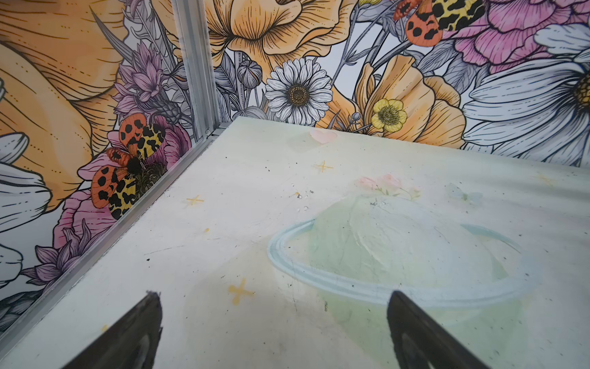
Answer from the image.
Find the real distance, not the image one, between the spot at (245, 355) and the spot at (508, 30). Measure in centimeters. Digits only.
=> 48.1
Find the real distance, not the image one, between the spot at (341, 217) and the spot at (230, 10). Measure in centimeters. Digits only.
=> 36.8
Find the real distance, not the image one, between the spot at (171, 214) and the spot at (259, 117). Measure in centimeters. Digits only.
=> 27.9
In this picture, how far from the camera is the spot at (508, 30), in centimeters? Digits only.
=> 33.0
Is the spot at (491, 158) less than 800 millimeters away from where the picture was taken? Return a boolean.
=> true
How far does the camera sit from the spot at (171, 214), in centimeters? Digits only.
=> 27.3
